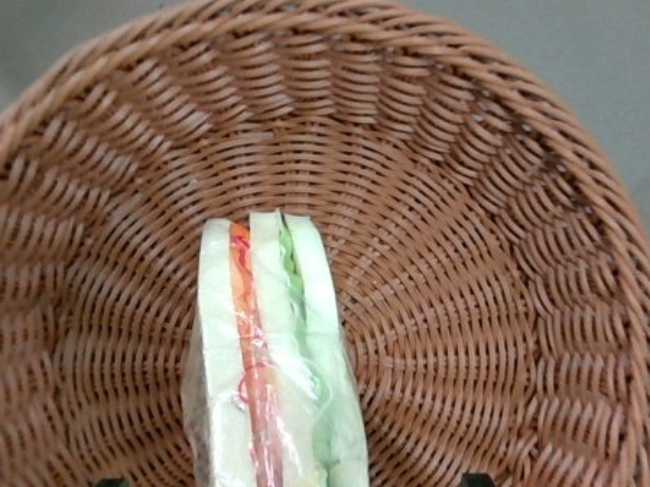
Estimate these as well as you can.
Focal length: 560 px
Q1. What's the camera depth reading for the surface at (302, 385) in inches?
A1. Approximately 7.2 in.

Q2. Estimate how far from the lens the surface at (357, 375) is. Give it in inches.
A2. Approximately 9.9 in.

Q3. What's the range from the camera to the surface at (127, 431) in inches?
A3. Approximately 9.9 in.

Q4. What depth does the camera see the surface at (555, 162) at in inches?
A4. Approximately 8.7 in.

Q5. So how far is the surface at (302, 385) from the surface at (127, 431) in inches?
A5. Approximately 4.5 in.

Q6. How far does the camera sit from the surface at (3, 276) in inches?
A6. Approximately 9.0 in.

